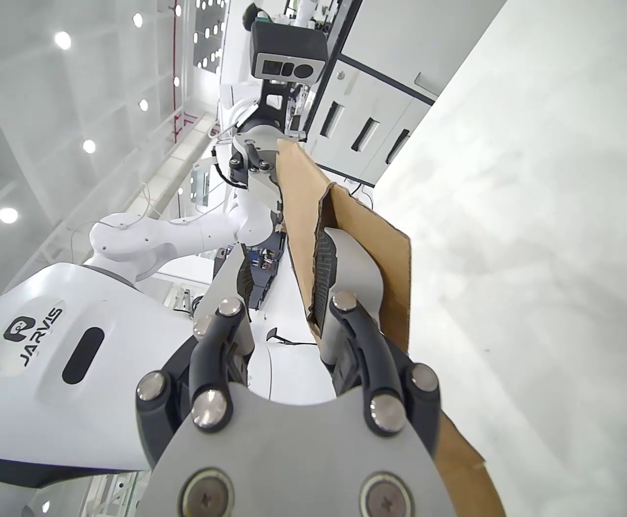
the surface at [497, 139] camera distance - 33.1 cm
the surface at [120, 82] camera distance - 372.1 cm
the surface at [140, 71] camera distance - 405.1 cm
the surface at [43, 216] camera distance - 304.7 cm
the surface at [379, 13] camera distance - 54.6 cm
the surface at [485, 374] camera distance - 26.8 cm
